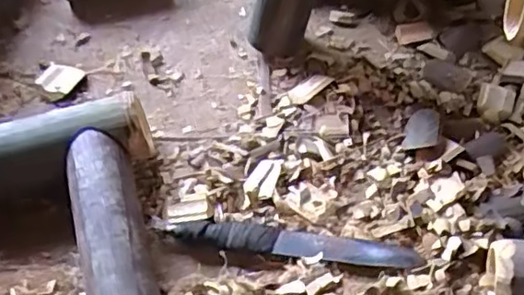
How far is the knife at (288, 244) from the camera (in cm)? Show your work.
Opposite edges: (155, 225), (422, 261)
Physical size across the view ≈ 28.6 cm
Size in pixels = √((422 − 155)² + (261 − 225)²) = 269 px
Focal length ≈ 610 px
Depth = focal length × physical size / size in pixels = 610 × 28.6 / 269 = 64.9 cm
